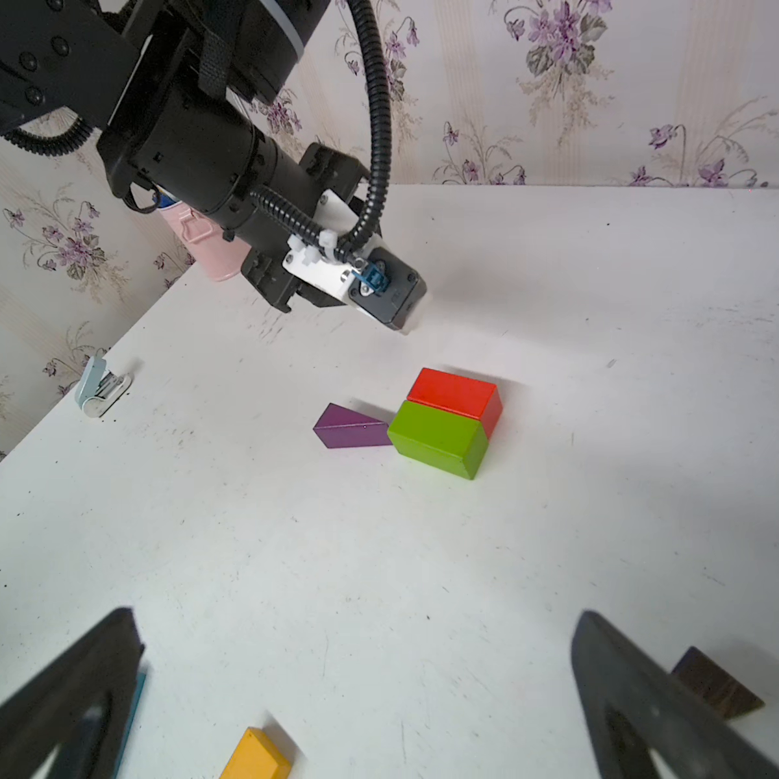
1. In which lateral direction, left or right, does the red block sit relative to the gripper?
Right
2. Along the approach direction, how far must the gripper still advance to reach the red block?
8.3in
